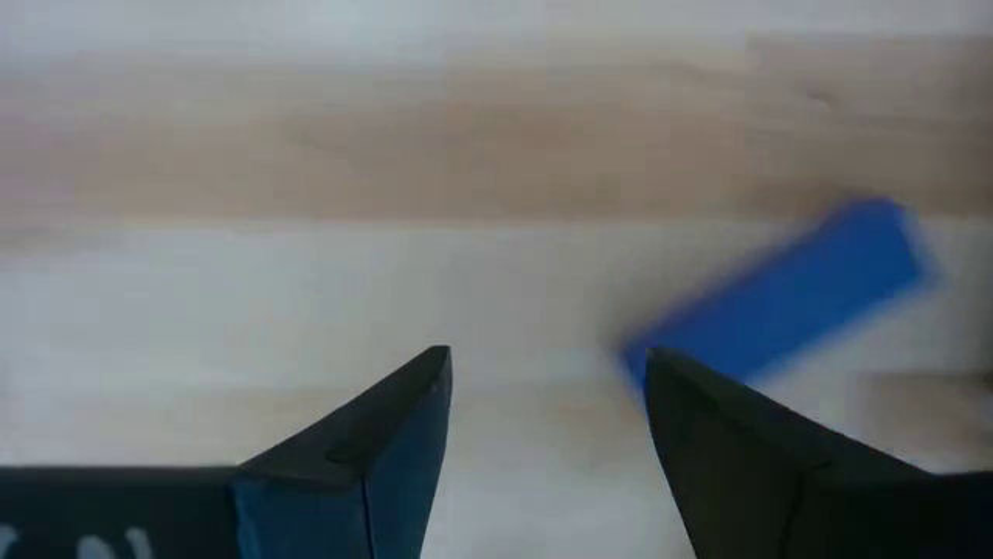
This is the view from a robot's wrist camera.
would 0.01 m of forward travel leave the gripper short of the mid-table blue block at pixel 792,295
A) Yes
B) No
A)
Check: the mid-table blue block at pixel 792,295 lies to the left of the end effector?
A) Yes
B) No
B)
